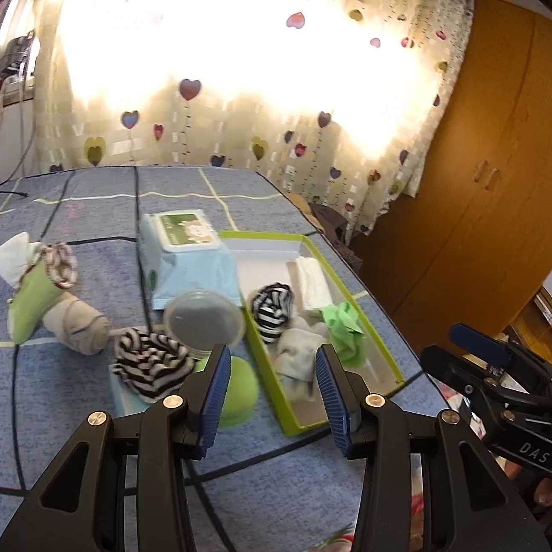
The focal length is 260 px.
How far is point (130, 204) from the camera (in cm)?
40.8
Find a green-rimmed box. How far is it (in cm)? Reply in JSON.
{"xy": [264, 237], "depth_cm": 40.5}
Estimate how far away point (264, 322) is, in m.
0.29
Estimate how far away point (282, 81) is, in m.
0.58
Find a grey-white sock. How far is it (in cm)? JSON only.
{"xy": [298, 357], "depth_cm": 23.8}
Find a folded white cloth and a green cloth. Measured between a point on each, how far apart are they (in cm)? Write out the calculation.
Folded white cloth: pixel (313, 278), depth ~ 36.8 cm
Green cloth: pixel (343, 327), depth ~ 29.6 cm
Offset in the image plane ~ 6.4 cm
Depth offset = 36.8 - 29.6 = 7.2 cm
Total distance = sqrt(offset in the image plane**2 + depth offset**2) = sqrt(6.4**2 + 7.2**2) = 9.6 cm
